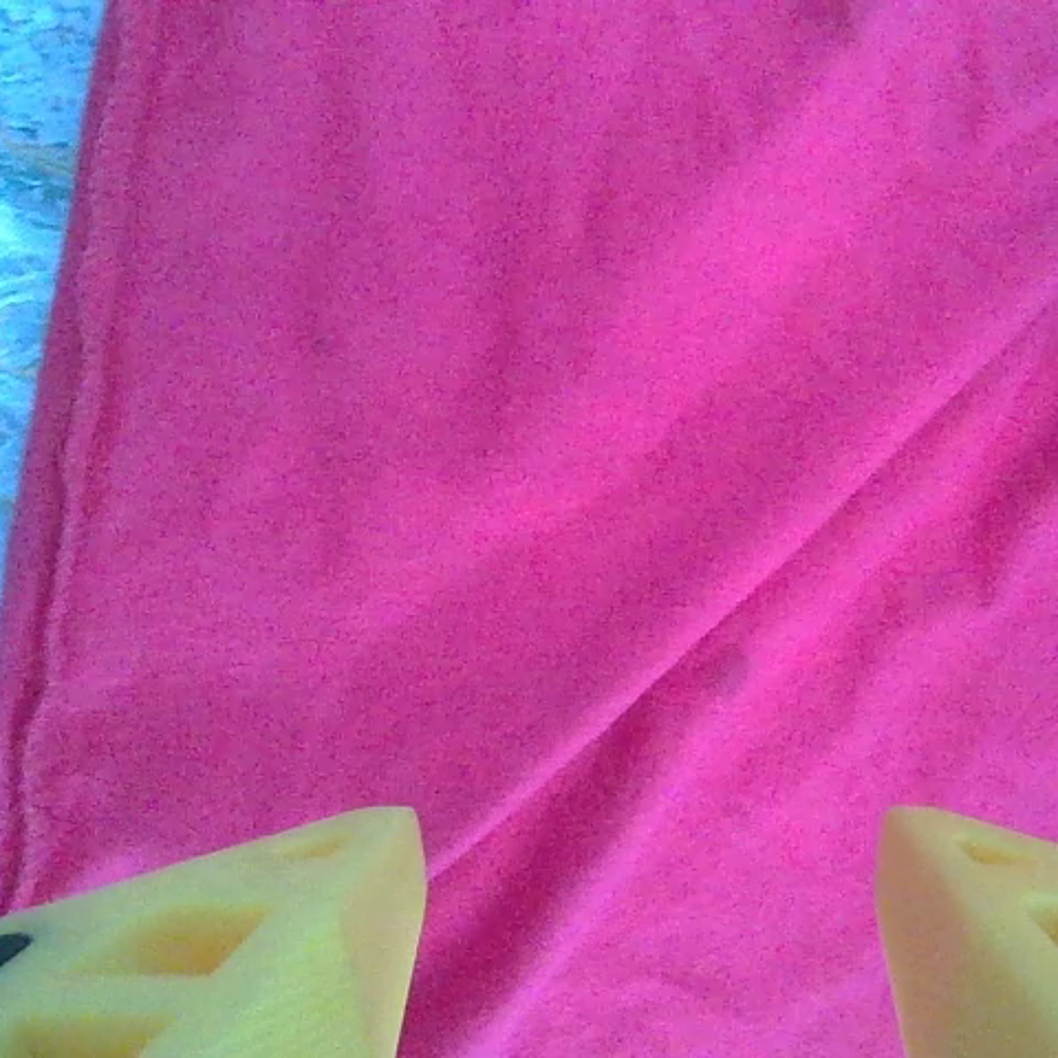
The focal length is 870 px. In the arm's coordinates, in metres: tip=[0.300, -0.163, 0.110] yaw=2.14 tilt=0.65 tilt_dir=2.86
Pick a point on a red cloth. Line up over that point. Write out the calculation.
Red cloth: at (649, 439)
Going straight down, the gripper lands at: (417, 689)
Error right in the picture: about 0.054 m
Error up in the picture: about 0.052 m
Picture right, in the arm's axes = (cos(yaw), sin(yaw)) = (cos(2.14), sin(2.14)) = (-0.539, 0.842)
Picture up, in the arm's axes = (-sin(yaw), cos(yaw)) = (-0.842, -0.539)
Move = error right * picture right + error up * picture up = 0.054 * (-0.539, 0.842) + 0.052 * (-0.842, -0.539) = (-0.073, 0.017) m
New position = tip + move = (0.300, -0.163) + (-0.073, 0.017) = (0.227, -0.146) m
Length of the move = sqrt((-0.073)^2 + 0.017^2) = 0.075 m
Already lined up (within 0.02 m)? 0.075 >= 0.02, so no
